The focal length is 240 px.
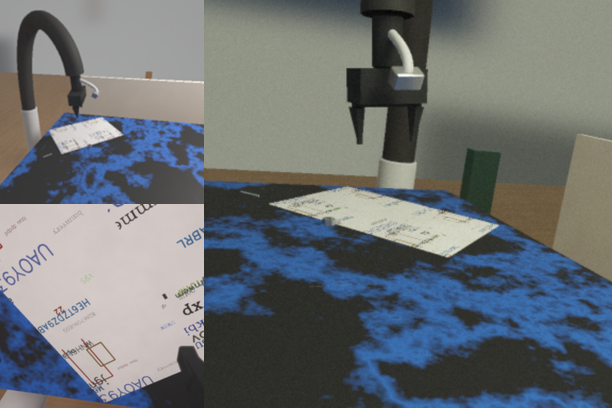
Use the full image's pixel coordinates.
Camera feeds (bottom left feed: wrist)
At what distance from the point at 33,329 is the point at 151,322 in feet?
0.39

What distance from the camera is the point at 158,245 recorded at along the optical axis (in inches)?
7.50

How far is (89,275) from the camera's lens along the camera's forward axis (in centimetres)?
21.1

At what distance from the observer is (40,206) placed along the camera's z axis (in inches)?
7.49

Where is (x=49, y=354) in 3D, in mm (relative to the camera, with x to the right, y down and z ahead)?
(-57, 52, 260)

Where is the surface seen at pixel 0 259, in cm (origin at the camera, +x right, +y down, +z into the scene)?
(-9.1, -4.1, 21.7)

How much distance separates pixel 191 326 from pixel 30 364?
178 millimetres

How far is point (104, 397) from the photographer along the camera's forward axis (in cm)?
27.8

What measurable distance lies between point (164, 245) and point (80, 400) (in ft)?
5.17

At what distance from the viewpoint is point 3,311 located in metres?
0.24

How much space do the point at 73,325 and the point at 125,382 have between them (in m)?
0.09

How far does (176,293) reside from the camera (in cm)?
20.7

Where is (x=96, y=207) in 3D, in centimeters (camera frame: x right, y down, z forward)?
(-0.5, -7.7, 18.4)

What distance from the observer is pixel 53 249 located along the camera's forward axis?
0.672 feet

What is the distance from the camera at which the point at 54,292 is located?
0.22 m

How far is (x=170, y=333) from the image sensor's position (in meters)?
0.23
